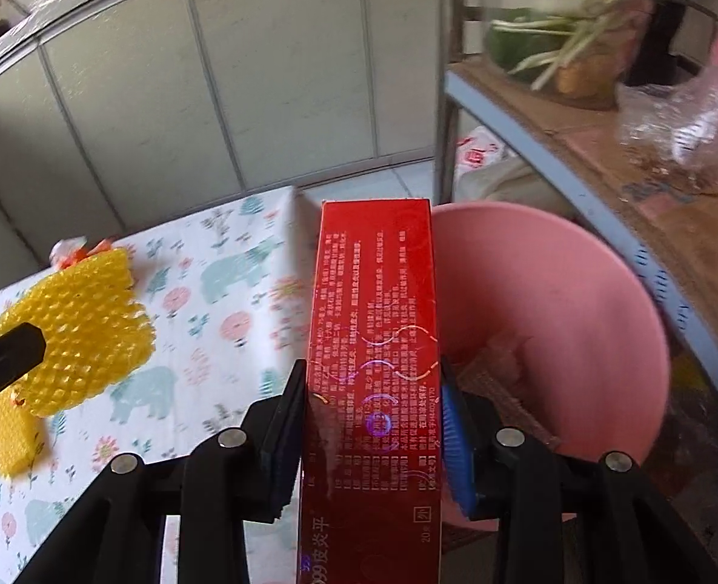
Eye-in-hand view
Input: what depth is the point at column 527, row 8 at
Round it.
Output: ~28 cm
